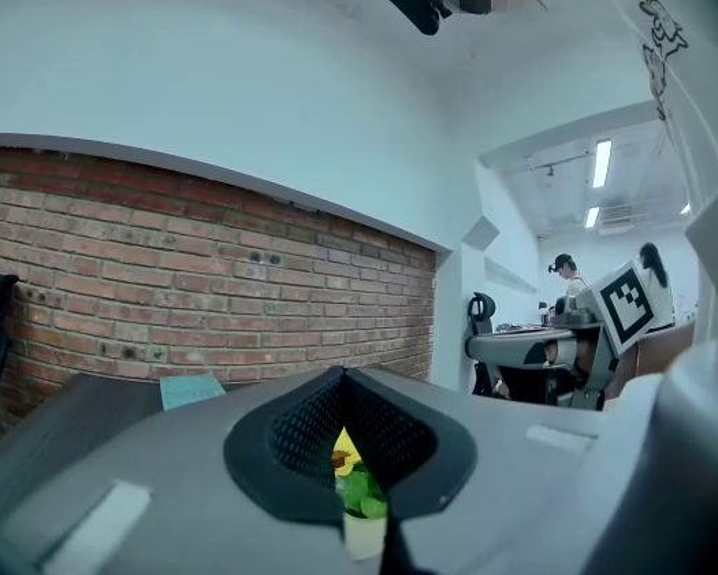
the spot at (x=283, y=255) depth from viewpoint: 721 millimeters
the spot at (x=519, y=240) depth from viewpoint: 2656 millimeters
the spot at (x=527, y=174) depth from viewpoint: 2281 millimeters
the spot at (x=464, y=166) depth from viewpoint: 1179 millimeters
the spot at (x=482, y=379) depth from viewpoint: 1039 millimeters
